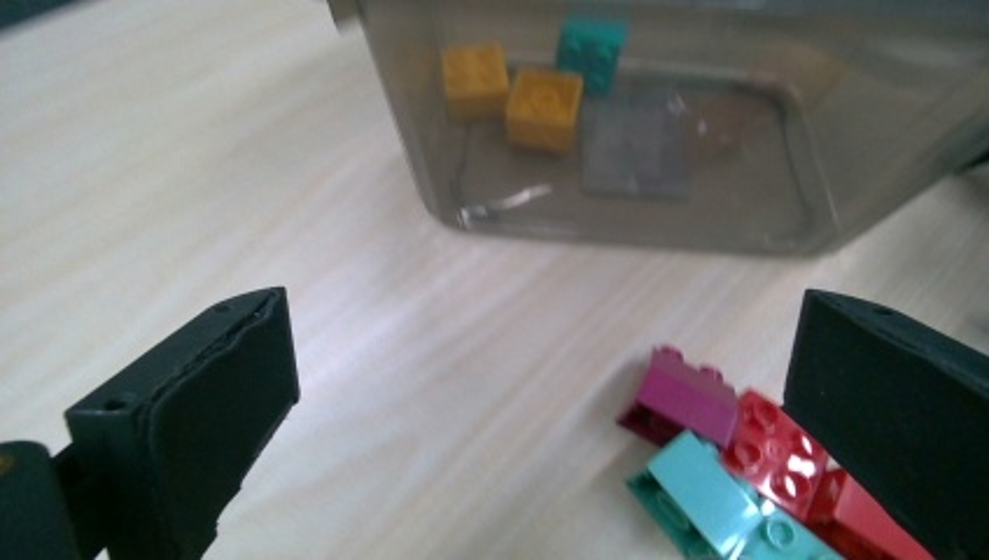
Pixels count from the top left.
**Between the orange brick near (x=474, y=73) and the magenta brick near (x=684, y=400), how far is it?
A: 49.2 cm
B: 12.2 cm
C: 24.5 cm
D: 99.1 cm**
B

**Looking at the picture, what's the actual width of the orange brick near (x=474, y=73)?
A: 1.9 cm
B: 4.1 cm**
A

